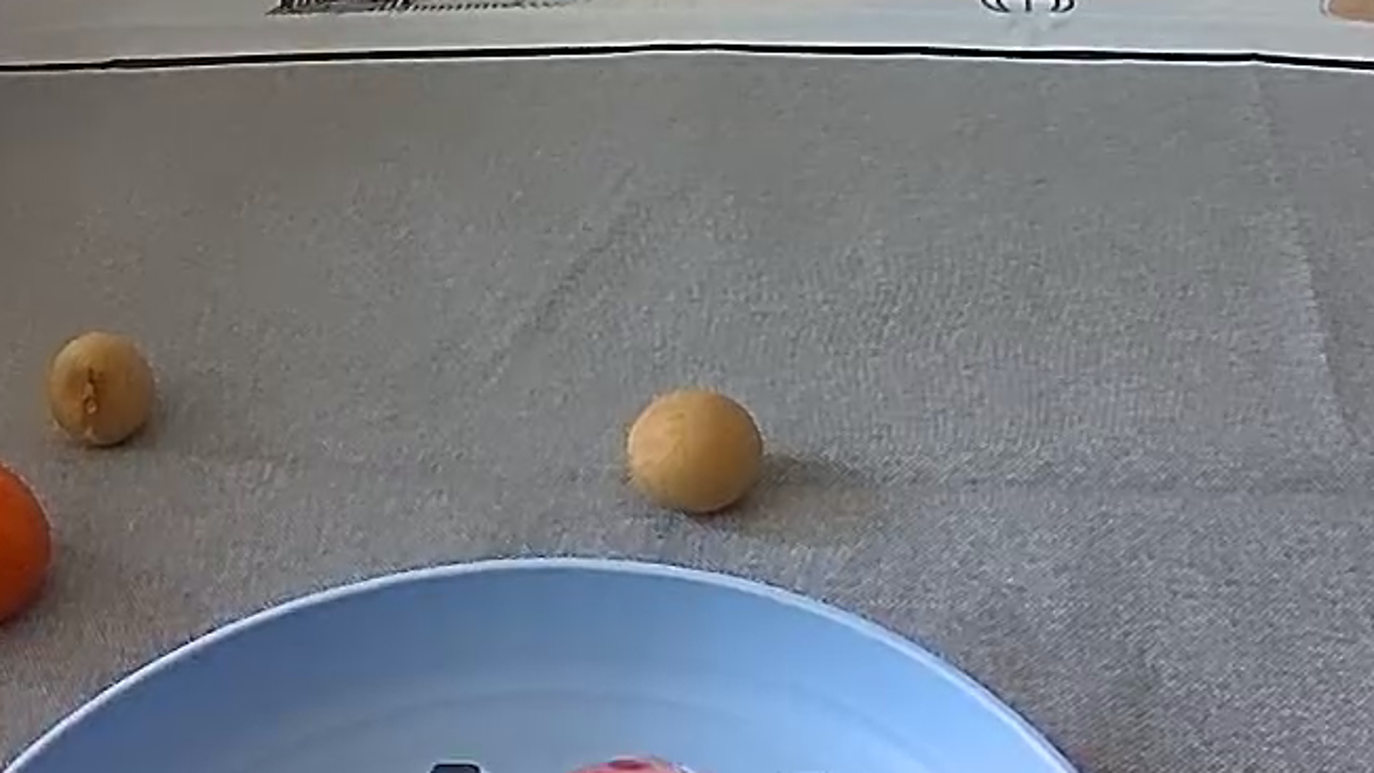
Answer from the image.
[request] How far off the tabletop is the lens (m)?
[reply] It's 0.225m up.
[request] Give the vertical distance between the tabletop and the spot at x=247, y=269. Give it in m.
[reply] It's 0.000m up.
